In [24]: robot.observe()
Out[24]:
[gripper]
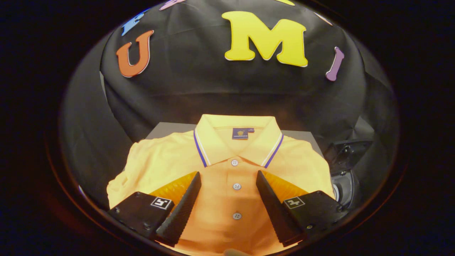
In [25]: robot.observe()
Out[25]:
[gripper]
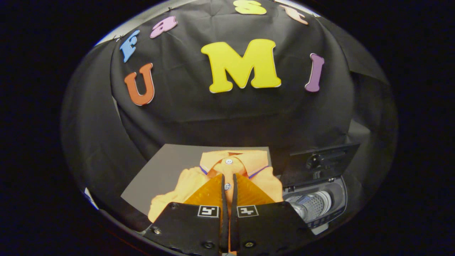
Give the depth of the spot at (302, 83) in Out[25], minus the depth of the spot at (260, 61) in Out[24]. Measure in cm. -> 14.3
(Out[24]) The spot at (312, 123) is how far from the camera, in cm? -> 65.7
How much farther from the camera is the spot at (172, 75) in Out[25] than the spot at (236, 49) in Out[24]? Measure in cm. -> 15.3
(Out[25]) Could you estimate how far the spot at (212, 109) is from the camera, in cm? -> 59.3
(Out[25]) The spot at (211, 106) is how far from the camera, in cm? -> 58.2
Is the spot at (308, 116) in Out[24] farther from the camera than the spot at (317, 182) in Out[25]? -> Yes
